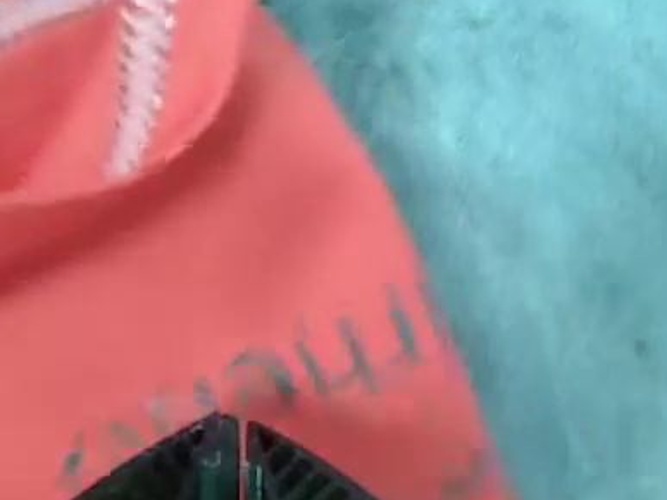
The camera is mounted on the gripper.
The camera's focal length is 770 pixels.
For this image, determine the depth of pixel (523, 230). In mm, please. Reply in plain English.
=> 166 millimetres.
Depth comparison between pixel (130, 475) and pixel (592, 197): which is farther? Reply in plain English.
=> Pixel (592, 197) is the farther one.
Estimate the distance that separates pixel (592, 197) and pixel (381, 93). In mm, please. Reply in plain English.
=> About 50 millimetres apart.
What's the distance from my viewpoint to pixel (381, 93)? In mm, please. Reply in plain English.
=> 158 millimetres or so.
Depth to pixel (459, 150), please. In mm, please. Reply in plain English.
=> 162 millimetres, roughly.
